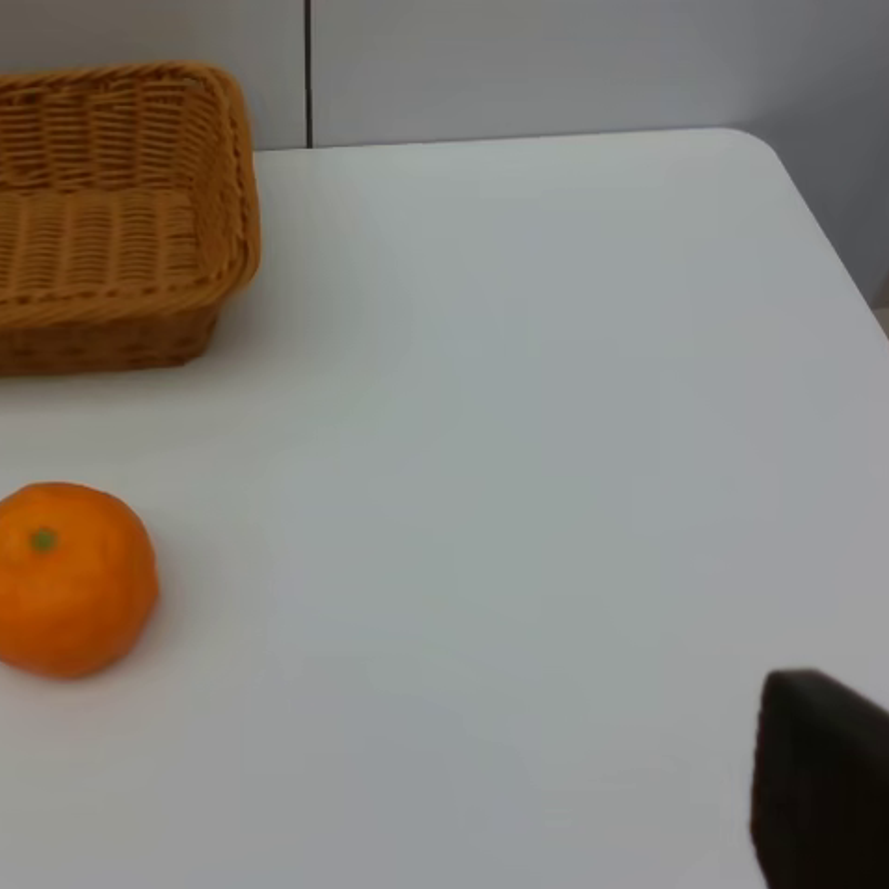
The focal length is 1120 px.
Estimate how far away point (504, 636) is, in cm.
44.0
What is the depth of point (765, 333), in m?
0.559
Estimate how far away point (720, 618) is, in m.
0.443
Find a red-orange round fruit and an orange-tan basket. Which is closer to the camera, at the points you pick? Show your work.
Red-orange round fruit: at (56, 571), depth ≈ 41.3 cm
Orange-tan basket: at (36, 224), depth ≈ 62.0 cm
Compare the depths: 41.3 < 62.0
Closer: red-orange round fruit
